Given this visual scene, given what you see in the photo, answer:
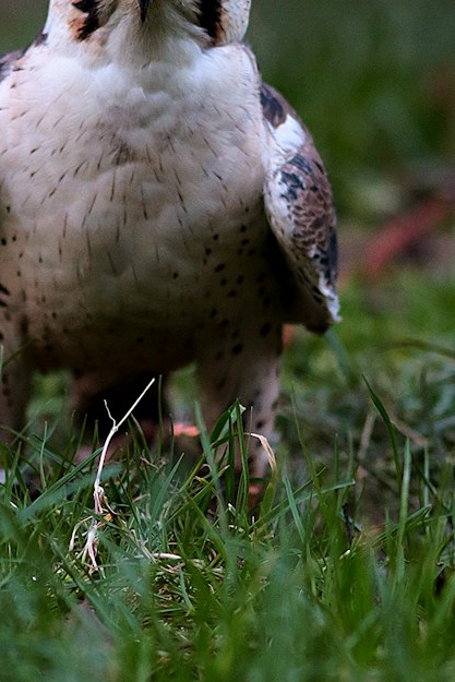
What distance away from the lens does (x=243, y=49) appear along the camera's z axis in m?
2.55

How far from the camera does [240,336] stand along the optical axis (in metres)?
2.64

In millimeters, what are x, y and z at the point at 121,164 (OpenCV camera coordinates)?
(-159, -264, 2386)

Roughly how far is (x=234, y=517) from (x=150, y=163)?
54 cm

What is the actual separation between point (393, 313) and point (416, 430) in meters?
0.98

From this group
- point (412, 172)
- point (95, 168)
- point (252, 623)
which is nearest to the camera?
point (252, 623)

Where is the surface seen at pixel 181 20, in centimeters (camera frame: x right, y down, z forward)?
(-7, -49, 241)

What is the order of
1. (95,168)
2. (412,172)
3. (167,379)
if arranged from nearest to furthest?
1. (95,168)
2. (167,379)
3. (412,172)

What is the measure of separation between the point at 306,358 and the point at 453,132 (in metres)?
2.08

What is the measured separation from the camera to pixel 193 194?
7.90ft

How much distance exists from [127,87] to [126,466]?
0.58 metres

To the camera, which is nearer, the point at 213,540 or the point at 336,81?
the point at 213,540

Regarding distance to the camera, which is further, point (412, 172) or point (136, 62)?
point (412, 172)

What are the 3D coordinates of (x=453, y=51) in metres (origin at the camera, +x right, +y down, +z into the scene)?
(0.81, -1.03, 5.68)

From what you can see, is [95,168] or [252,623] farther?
[95,168]

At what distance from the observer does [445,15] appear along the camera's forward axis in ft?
20.2

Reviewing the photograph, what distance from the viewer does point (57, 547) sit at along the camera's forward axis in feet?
7.24

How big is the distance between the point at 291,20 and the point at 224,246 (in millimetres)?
3681

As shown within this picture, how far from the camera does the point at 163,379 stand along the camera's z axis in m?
2.93

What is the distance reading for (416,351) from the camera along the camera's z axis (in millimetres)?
3424

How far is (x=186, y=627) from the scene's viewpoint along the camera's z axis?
2161 mm

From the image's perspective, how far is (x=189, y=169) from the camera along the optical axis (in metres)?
2.41

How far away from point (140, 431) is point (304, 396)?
2.33 feet
